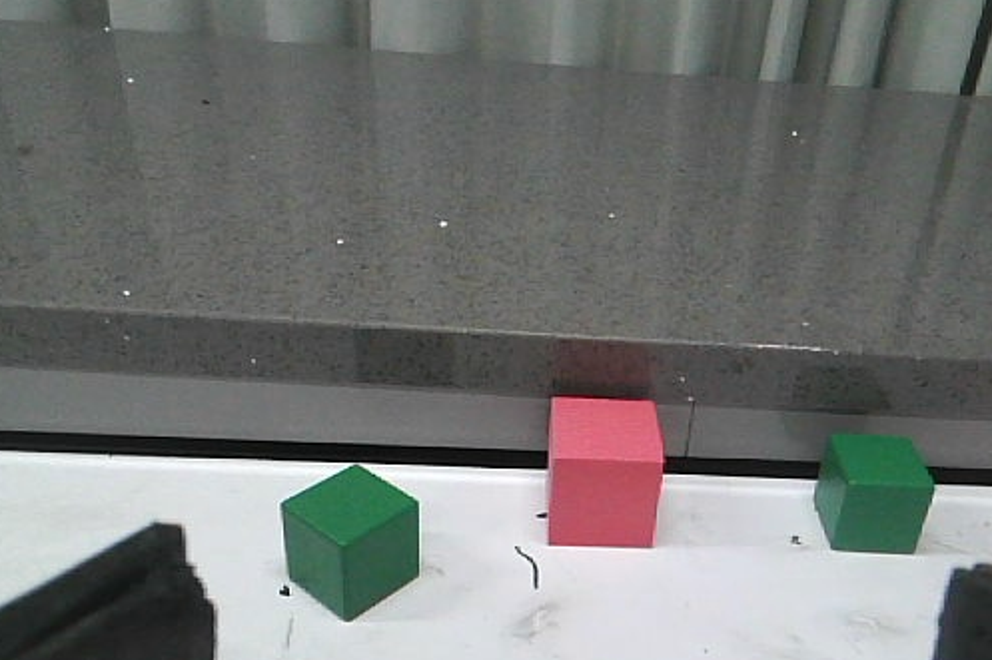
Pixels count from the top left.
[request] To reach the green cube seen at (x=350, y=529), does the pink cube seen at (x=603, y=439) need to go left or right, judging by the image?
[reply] Left.
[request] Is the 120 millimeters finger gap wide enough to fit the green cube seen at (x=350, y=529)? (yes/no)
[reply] Yes.
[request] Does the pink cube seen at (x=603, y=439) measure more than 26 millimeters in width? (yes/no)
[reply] Yes.
